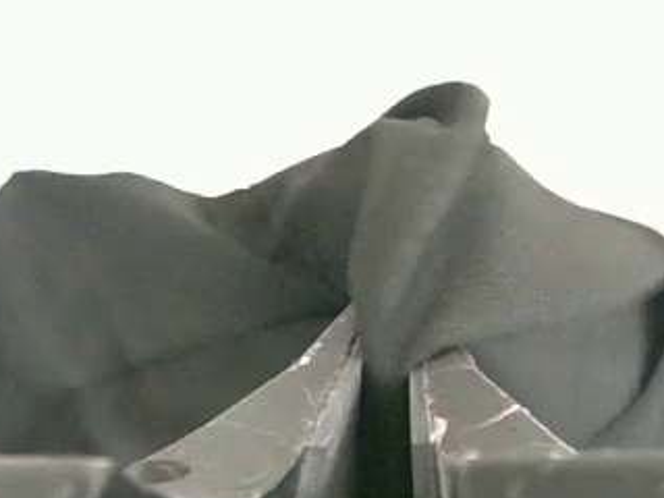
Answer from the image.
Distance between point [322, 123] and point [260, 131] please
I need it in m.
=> I'd say 0.044 meters.
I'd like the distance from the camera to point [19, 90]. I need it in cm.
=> Roughly 44.3 centimeters.
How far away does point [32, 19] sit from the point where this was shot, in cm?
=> About 45.1 centimeters from the camera.
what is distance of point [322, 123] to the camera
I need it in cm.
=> Depth: 52.5 centimeters.
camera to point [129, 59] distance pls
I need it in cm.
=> It's roughly 47.3 centimeters from the lens.
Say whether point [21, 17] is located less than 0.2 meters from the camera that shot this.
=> No
